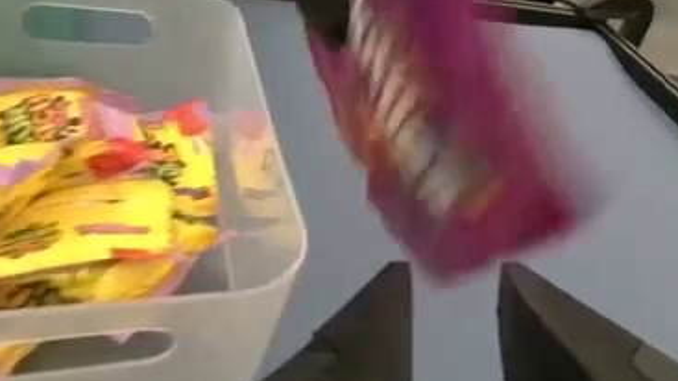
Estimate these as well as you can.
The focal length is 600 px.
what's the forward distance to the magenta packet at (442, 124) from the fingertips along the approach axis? 13 mm
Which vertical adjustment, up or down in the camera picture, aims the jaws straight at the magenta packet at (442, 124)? up
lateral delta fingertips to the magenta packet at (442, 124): 3 mm to the left
